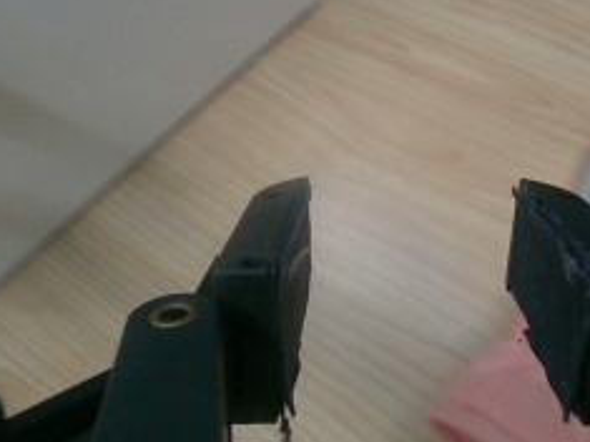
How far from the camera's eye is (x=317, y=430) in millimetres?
232

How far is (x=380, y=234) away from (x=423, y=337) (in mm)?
57

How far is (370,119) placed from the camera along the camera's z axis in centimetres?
31.8

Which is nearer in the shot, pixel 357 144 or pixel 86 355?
pixel 86 355

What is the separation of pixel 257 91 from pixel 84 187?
115 mm

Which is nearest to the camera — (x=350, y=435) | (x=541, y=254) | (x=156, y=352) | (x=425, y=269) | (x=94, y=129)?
(x=156, y=352)

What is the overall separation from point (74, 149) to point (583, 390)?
26.9 centimetres

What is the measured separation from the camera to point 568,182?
0.27 m

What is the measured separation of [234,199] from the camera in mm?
303

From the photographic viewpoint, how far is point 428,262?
262mm

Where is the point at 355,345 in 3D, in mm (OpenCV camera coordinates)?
(28, 56, 248)

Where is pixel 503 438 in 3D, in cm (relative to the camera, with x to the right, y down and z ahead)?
(6.9, 7.2, 17.7)

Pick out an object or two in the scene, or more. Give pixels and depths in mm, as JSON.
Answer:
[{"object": "box wall", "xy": [53, 51], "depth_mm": 253}]

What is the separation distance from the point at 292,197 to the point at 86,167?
23.3 centimetres

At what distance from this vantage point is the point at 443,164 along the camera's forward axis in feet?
0.96

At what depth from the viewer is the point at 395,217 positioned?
279mm

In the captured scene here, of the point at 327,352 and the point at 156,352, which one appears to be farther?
the point at 327,352

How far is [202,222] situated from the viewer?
29.8 cm
